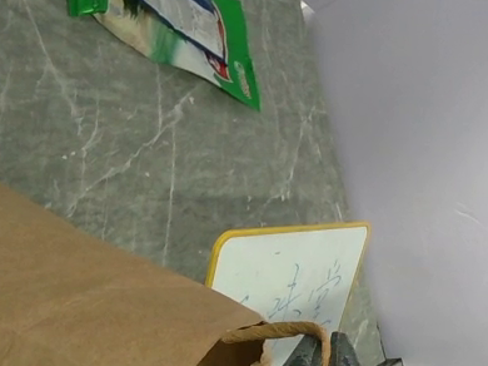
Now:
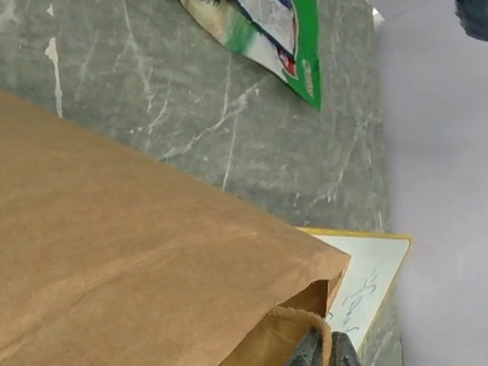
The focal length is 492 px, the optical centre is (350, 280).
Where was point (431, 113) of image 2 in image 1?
[373, 98]
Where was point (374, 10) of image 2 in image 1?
[302, 3]
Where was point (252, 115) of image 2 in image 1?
[190, 125]
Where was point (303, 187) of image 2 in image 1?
[254, 189]
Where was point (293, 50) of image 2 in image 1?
[223, 54]
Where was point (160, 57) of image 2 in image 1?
[83, 77]
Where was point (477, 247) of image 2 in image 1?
[438, 224]
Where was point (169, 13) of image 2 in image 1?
[86, 31]
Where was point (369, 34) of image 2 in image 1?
[300, 28]
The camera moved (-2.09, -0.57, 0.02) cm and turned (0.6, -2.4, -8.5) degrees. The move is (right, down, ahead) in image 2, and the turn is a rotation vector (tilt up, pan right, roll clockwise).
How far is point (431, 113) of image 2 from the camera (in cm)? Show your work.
In image 1: (373, 98)
Lens distortion: small
With the camera's turn undone = (373, 98) rotated by (-0.6, 2.4, 8.5) degrees = (420, 110)
Parallax in x = 420 - 431 = -11 px
Pixels from centre = 420 - 350 = 70 px
Depth = (focal length * move right - pixels from centre * move ahead) / parallax = (492 * (-2.09) - 70 * 0.02) / (-11) = (-1028.28 - 1.4) / (-11) = -1029.68 / (-11) = 93.6 cm
